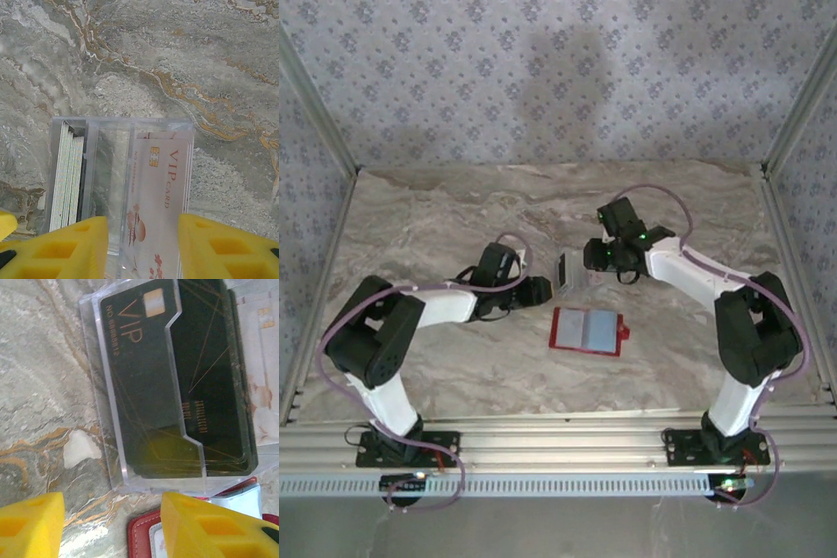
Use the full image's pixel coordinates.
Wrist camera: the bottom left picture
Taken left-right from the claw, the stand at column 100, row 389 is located 6 millimetres to the left.
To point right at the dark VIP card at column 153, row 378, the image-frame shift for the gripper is up.
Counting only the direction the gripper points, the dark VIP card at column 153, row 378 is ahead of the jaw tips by 32 millimetres.
